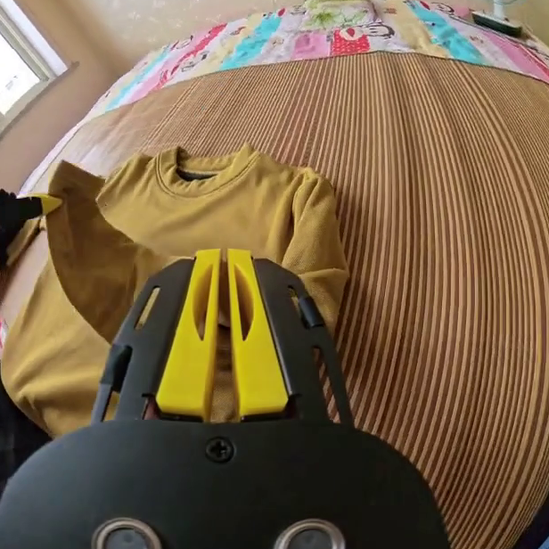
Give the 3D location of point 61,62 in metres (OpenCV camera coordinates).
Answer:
(-1.333, -1.422, 0.854)

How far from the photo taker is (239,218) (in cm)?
30.0

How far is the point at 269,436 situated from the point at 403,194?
28.6 cm

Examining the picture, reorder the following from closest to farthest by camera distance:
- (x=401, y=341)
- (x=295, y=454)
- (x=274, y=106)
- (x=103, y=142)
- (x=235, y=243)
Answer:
(x=295, y=454)
(x=401, y=341)
(x=235, y=243)
(x=274, y=106)
(x=103, y=142)

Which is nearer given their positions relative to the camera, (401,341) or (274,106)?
(401,341)

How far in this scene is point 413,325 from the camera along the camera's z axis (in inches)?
8.18

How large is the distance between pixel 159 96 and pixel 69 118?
3.958ft

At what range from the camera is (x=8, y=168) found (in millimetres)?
836

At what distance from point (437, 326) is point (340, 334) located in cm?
8.9

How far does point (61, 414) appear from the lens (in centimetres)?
21.5

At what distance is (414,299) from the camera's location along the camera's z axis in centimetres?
21.7

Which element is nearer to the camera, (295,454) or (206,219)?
(295,454)

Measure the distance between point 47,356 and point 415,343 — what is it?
1.498ft

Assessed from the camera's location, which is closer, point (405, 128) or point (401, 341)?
point (401, 341)

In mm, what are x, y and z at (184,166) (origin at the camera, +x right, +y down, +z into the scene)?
(-149, -187, 384)

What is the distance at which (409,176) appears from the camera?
0.27 meters

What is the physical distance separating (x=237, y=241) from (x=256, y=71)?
1.662 ft

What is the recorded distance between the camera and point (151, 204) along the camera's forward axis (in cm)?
35.9

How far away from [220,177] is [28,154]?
1.65m

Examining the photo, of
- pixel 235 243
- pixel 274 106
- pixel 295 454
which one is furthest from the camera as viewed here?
pixel 274 106

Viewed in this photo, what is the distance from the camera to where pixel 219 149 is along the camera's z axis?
387 millimetres

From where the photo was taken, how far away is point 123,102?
710mm

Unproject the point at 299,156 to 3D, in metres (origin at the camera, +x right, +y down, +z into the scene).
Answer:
(0.039, -0.162, 0.327)
